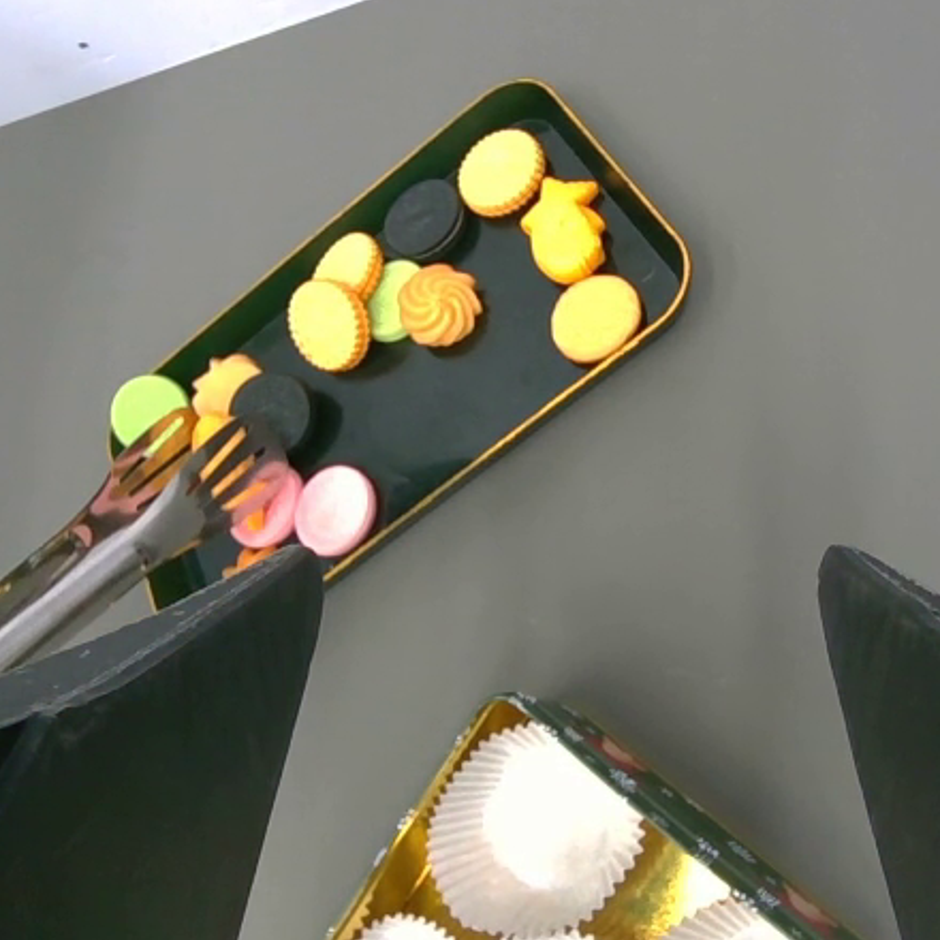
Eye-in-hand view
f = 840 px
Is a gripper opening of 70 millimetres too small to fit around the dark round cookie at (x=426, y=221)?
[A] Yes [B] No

B

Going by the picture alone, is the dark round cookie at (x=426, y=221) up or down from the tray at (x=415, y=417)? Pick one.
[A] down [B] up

B

